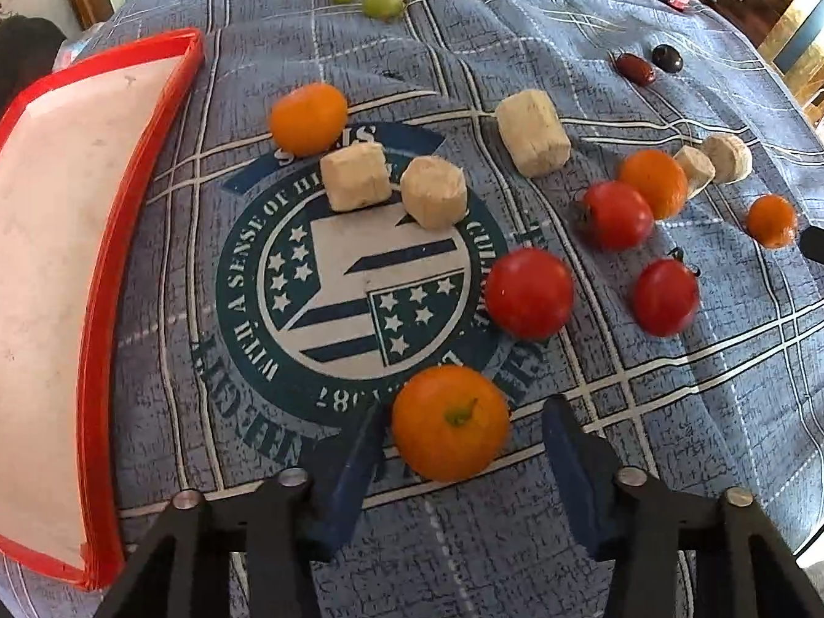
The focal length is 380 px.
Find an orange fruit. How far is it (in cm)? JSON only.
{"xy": [451, 432], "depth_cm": 10.0}
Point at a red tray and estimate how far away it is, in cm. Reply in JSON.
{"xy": [173, 87], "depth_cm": 13.2}
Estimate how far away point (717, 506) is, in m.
0.063
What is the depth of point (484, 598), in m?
0.102
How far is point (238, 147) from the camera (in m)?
0.151
